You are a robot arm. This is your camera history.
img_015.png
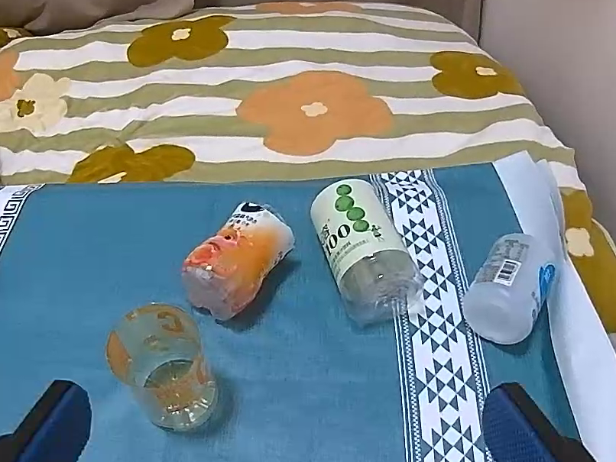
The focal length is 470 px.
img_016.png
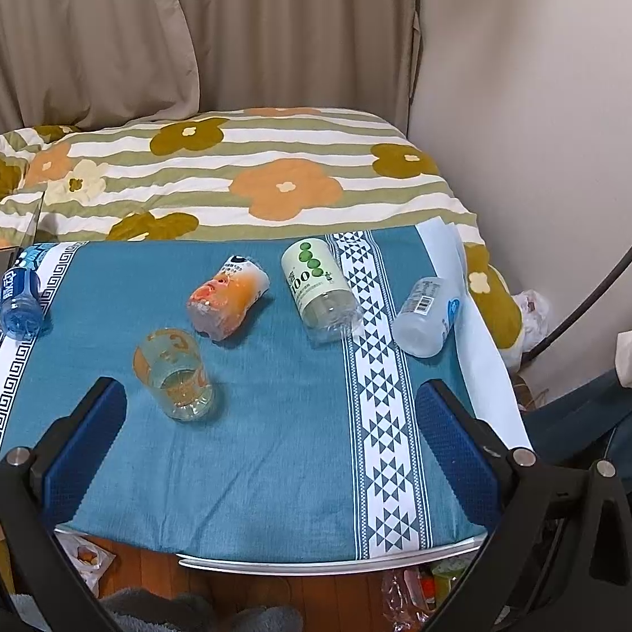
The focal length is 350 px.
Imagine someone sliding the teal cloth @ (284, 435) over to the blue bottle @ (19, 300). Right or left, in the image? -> Left.
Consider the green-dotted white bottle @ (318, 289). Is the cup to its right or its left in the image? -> Left.
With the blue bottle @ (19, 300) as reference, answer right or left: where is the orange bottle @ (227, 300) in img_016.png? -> Right.
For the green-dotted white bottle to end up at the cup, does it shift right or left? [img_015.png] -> Left.
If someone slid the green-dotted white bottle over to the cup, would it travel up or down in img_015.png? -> Down.
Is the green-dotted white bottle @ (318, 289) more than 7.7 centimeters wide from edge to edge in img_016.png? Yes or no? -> No.
